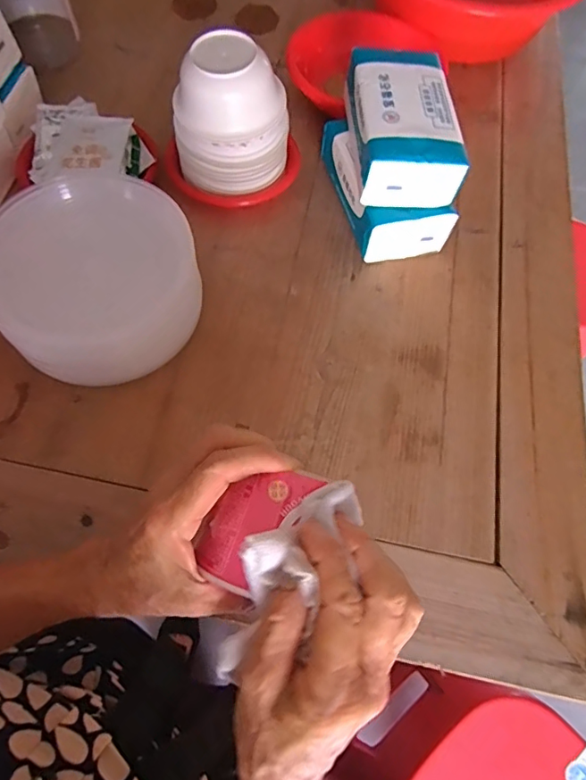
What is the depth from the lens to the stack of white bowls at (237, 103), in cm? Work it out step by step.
Edge pixels: (230, 29), (230, 196)
Real span across the line of sight ≈ 16.9 cm
Span in pixels = 196 - 29 = 167 px
Focal length ≈ 500 px
Depth = focal length · real span / span in pixels = 500 · 16.9 / 167 = 50.6 cm
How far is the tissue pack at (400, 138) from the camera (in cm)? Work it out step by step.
Edge pixels: (393, 50), (418, 209)
Real span across the line of sight ≈ 15.7 cm
Span in pixels = √((418 - 393)² + (209 - 50)²) = 161 px
Depth = focal length · real span / span in pixels = 500 · 15.7 / 161 = 48.8 cm
